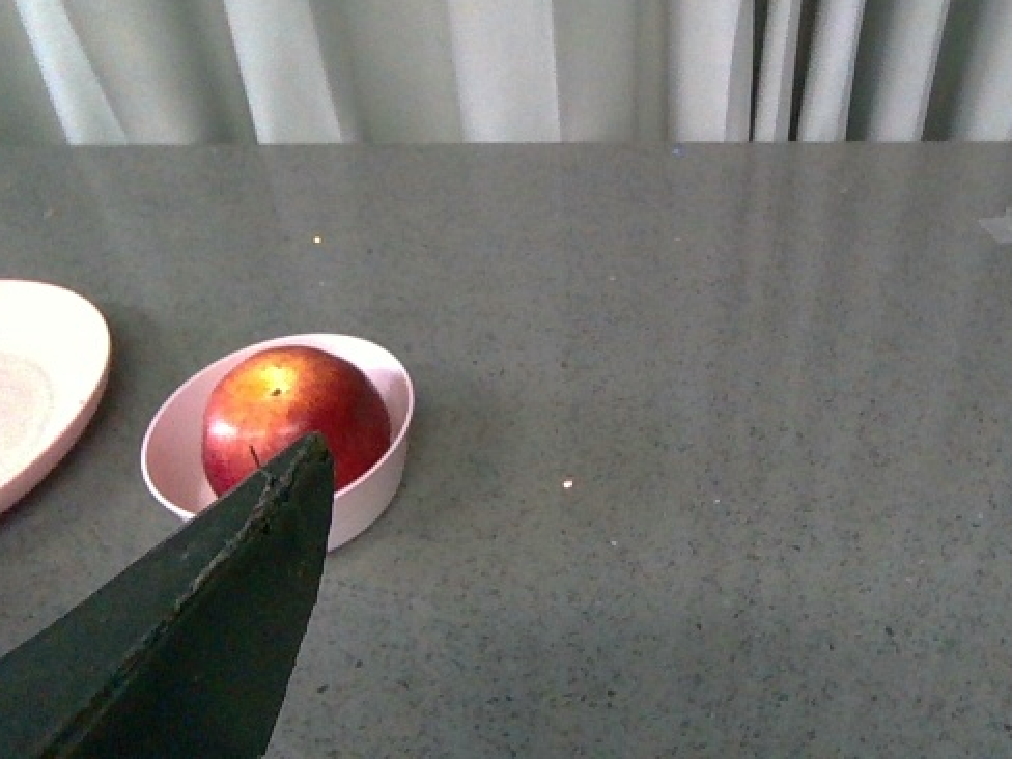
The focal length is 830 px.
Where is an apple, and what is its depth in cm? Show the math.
Pixel: (285, 395)
Edge pixels: (205, 421), (389, 415)
Apparent span = √((389 − 205)² + (421 − 415)²) = 184 px
Actual span ≈ 7.6 cm
Distance = focal length × actual span ÷ apparent span = 830 × 7.6 ÷ 184 = 34.3 cm
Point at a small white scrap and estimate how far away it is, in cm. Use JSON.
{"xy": [1008, 229], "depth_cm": 59.9}
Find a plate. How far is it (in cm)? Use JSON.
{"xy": [27, 345], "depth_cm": 48.4}
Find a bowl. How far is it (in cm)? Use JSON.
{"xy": [171, 453], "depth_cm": 37.6}
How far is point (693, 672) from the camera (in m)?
0.318
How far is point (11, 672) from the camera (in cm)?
6.3
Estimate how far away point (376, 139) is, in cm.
75.8
